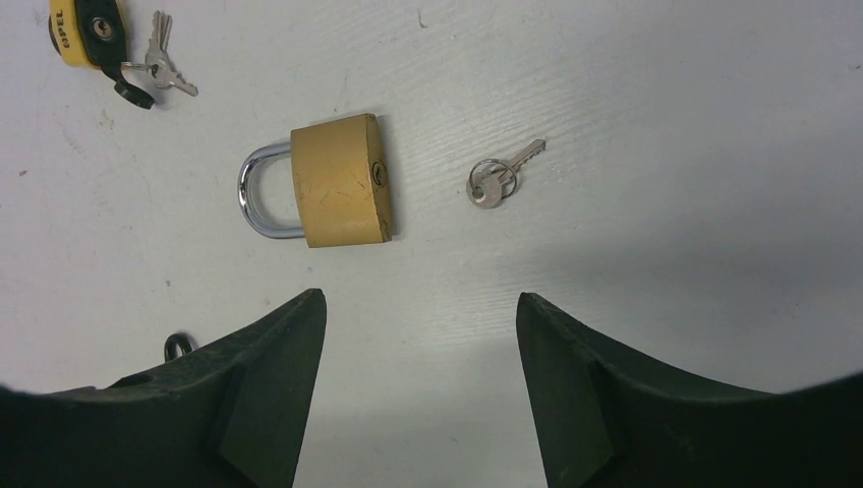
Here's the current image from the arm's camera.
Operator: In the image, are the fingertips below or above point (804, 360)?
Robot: In the image, the fingertips are above point (804, 360).
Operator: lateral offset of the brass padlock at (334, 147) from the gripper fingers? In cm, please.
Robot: Roughly 4.5 cm to the left.
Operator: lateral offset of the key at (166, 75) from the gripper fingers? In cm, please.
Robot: Roughly 16.7 cm to the left.
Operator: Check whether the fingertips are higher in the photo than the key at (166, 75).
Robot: No.
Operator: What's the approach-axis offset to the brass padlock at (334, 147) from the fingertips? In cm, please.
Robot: 10.1 cm from the fingertips.
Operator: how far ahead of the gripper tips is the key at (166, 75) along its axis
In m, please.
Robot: About 0.185 m.
